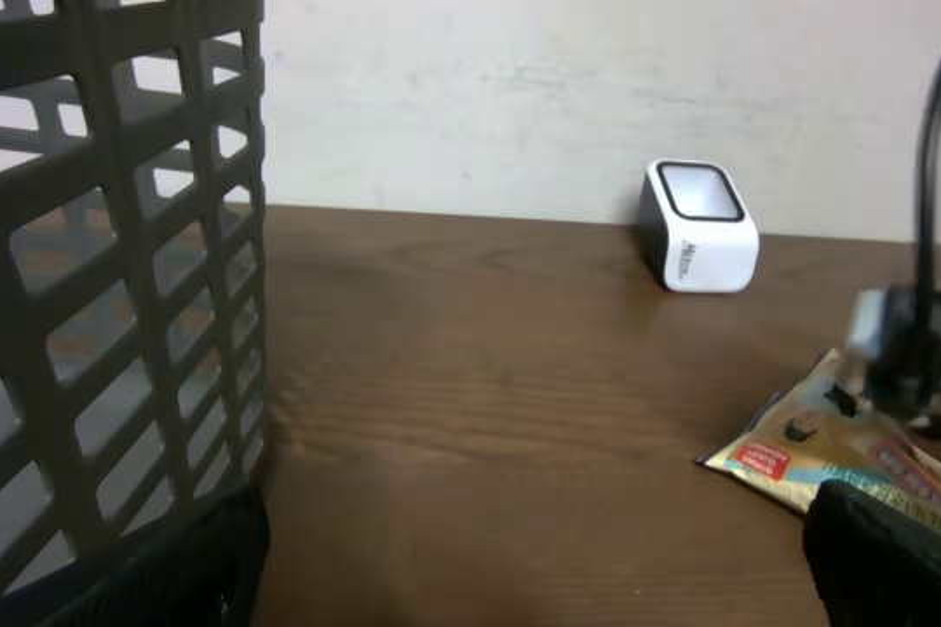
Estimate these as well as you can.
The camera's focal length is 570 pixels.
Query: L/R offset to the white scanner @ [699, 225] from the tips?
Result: 143 mm to the right
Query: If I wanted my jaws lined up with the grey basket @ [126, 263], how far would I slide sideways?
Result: 96 mm to the left
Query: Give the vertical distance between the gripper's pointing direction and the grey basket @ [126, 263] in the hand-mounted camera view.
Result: 24 mm up
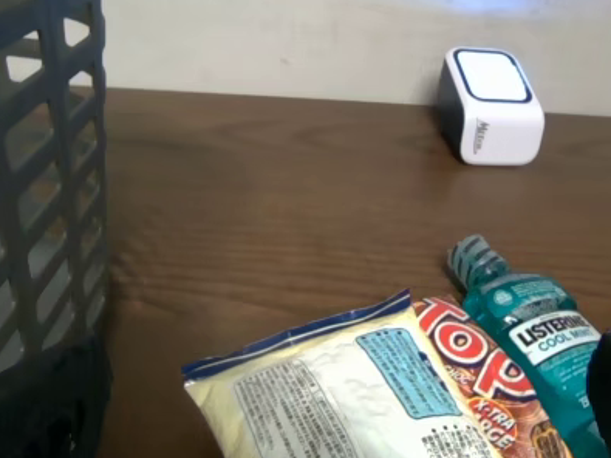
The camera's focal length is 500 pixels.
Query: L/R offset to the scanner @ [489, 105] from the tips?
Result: 137 mm to the right
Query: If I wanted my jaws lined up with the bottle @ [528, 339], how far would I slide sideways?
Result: 102 mm to the right
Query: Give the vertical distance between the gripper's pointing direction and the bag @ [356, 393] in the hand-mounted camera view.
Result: 110 mm down
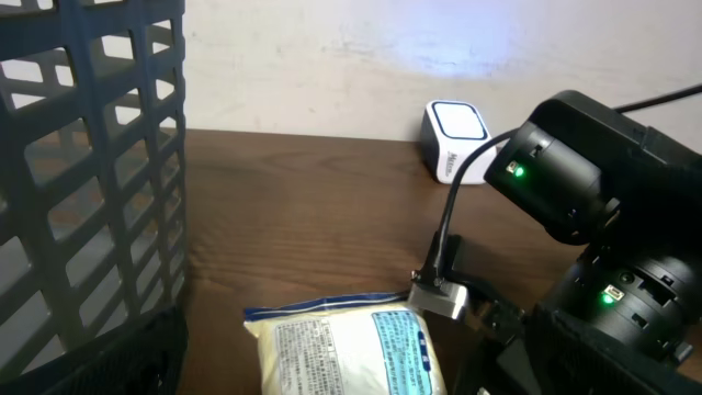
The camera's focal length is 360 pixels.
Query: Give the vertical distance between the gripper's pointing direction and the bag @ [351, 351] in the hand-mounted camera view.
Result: 118 mm down
